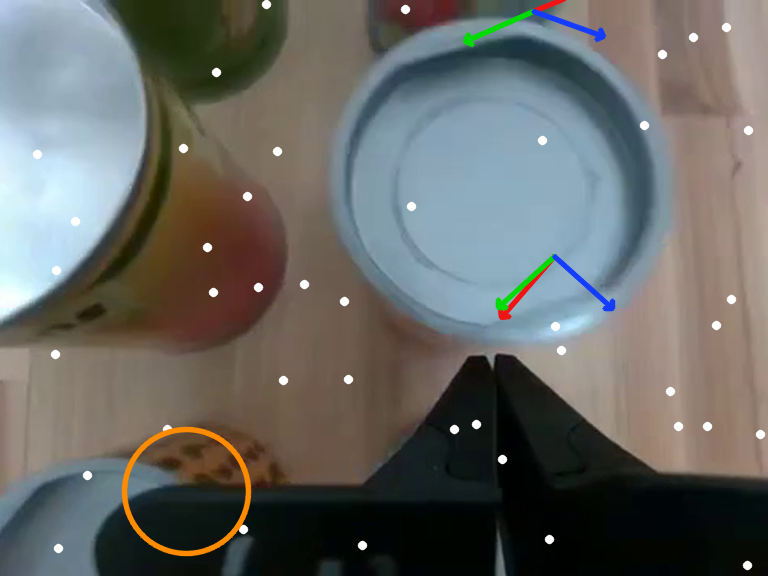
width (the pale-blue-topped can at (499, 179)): 2.5 in
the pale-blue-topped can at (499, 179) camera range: 4.1 in
